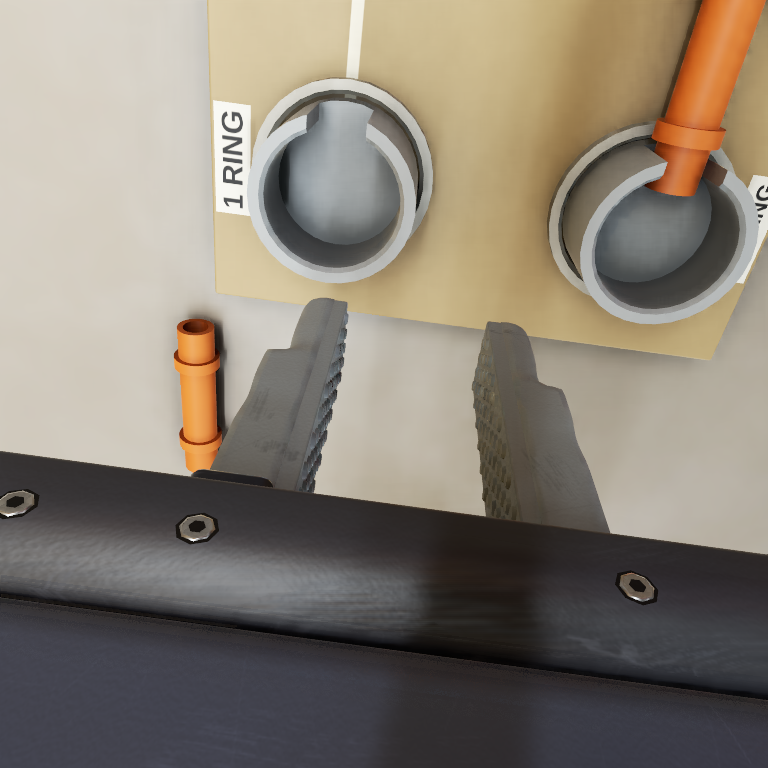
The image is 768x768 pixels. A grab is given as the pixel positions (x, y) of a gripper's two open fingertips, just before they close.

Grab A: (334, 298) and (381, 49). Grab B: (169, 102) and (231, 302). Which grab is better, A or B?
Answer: A

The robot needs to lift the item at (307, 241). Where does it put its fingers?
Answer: [[242, 114], [442, 227]]

